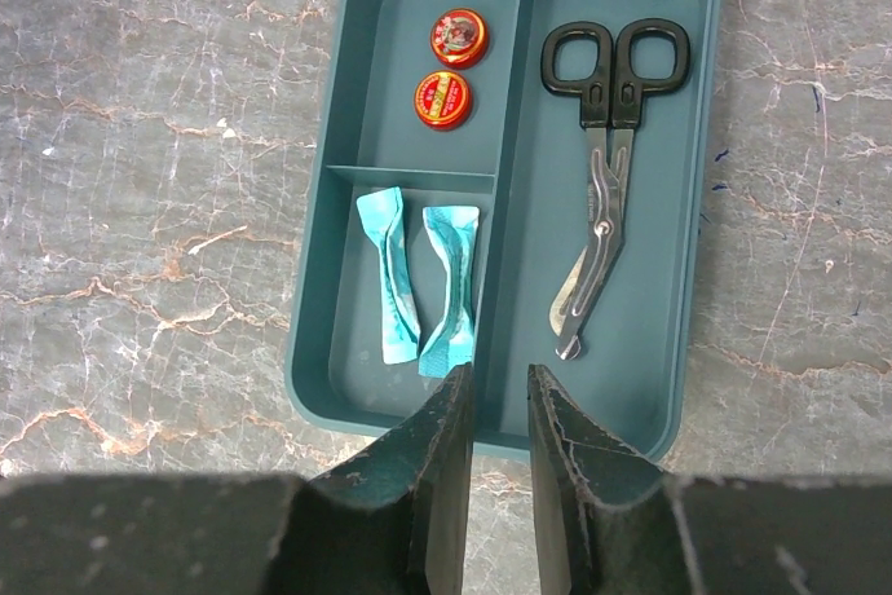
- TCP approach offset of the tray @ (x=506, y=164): 0.115m
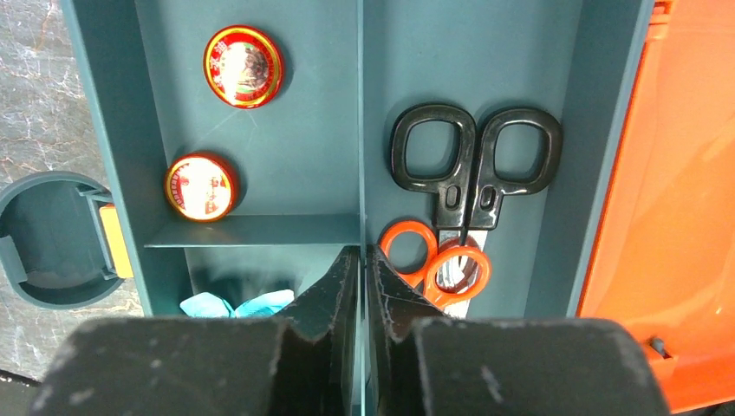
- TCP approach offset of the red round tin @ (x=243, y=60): 0.033m
